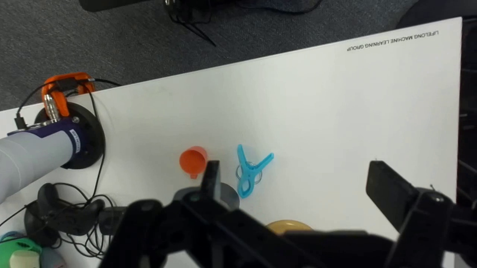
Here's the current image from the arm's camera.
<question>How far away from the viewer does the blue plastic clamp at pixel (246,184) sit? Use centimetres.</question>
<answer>approximately 61.9cm</answer>
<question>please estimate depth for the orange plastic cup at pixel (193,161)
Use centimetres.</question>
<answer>approximately 60.6cm</answer>
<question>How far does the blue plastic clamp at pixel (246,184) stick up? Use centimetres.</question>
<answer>approximately 2.4cm</answer>
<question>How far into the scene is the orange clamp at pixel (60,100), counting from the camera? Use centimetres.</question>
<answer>approximately 59.4cm</answer>
